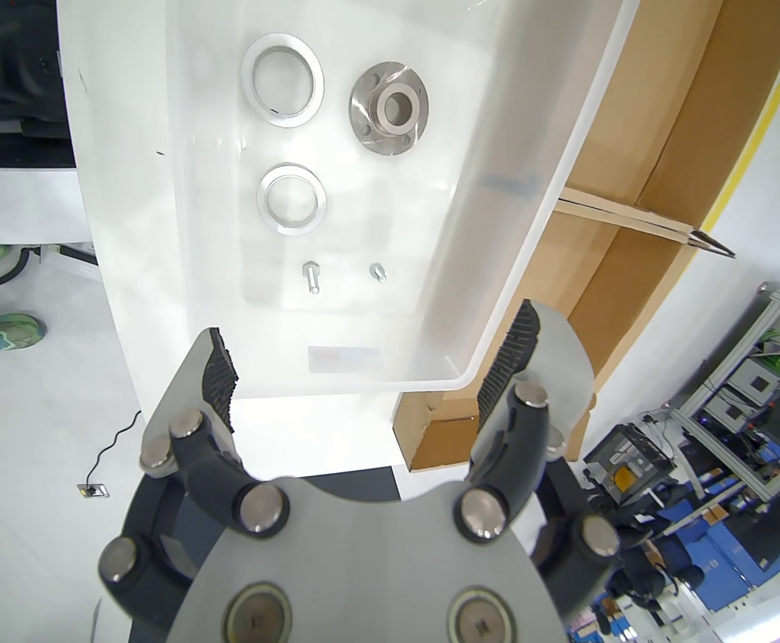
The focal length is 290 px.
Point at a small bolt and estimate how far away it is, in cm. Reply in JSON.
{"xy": [309, 268], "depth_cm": 25.0}
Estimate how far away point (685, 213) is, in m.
0.265
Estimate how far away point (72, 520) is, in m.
1.223
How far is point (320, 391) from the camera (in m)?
0.200
